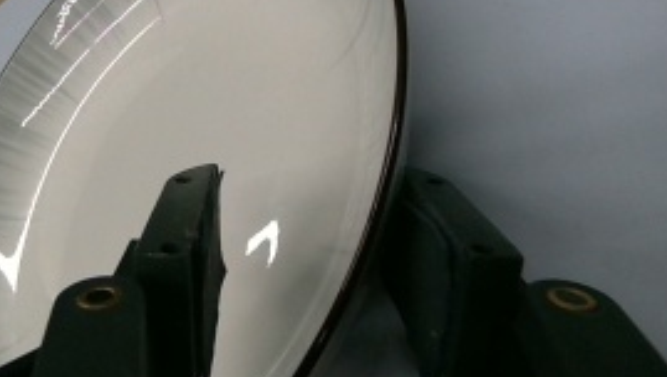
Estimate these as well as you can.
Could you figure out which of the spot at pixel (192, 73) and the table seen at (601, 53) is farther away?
The spot at pixel (192, 73)
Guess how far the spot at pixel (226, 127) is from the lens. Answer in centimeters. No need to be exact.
15 cm
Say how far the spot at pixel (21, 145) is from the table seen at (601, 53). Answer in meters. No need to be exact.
0.18 m
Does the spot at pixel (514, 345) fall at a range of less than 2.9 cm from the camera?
No
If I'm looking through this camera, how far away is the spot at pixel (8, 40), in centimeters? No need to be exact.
29 cm
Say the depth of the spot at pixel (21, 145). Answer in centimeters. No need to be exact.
19 cm
